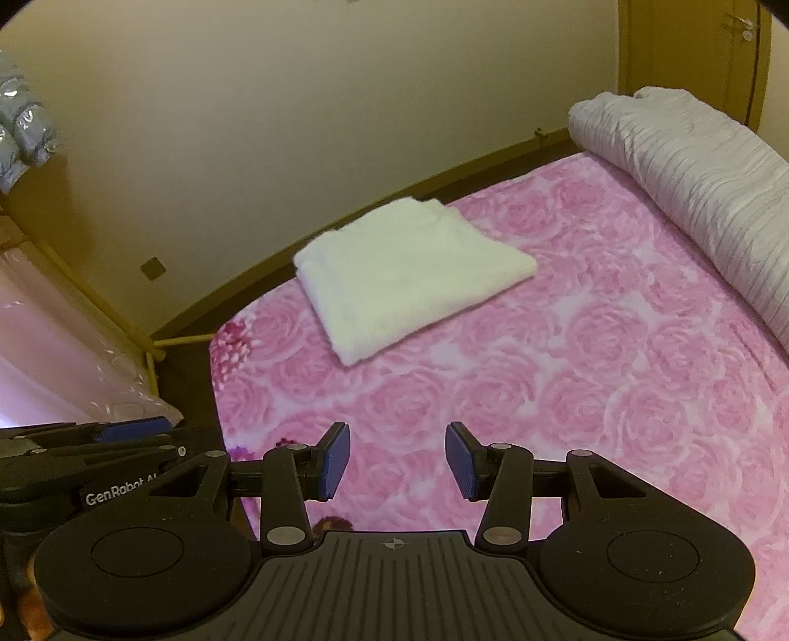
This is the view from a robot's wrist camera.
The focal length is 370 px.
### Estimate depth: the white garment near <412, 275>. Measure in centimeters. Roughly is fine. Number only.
52

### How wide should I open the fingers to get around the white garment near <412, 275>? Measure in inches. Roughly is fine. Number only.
11

